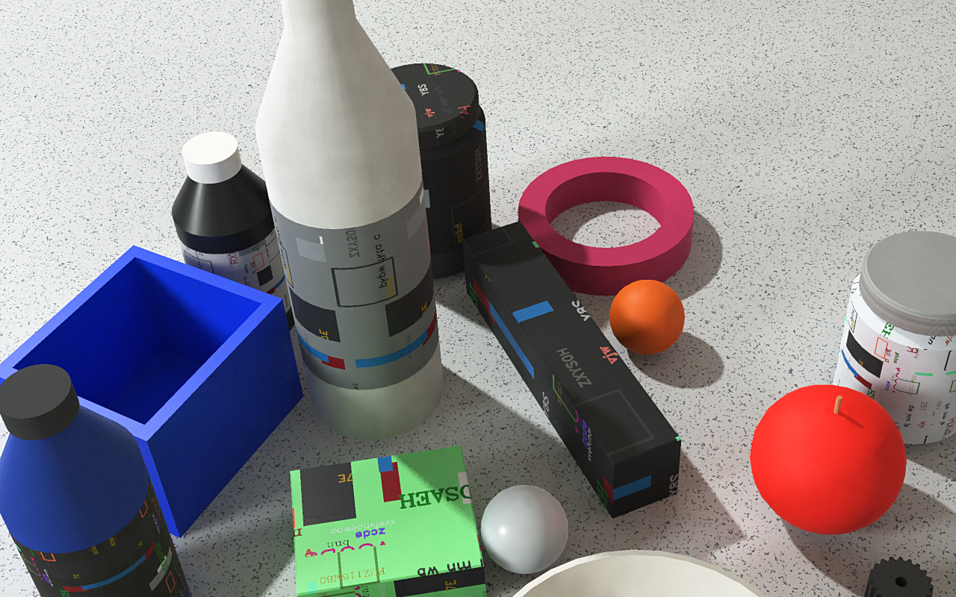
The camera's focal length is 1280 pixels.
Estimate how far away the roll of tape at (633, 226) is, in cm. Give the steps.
True size ≈ 10.3 cm
Endpoints: (524, 226), (692, 226)
Apparent size = 692 - 524 = 168 px
Distance from the camera = focal length · true size / apparent size = 1280 · 10.3 / 168 = 78.5 cm
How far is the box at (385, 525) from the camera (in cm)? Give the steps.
True size ≈ 8.9 cm
Endpoints: (294, 531), (475, 521)
Apparent size = √((475 - 294)² + (531 - 521)²) = 181 px
Distance from the camera = focal length · true size / apparent size = 1280 · 8.9 / 181 = 62.9 cm
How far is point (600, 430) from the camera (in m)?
0.640
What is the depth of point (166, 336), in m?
0.747
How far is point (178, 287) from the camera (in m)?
0.707
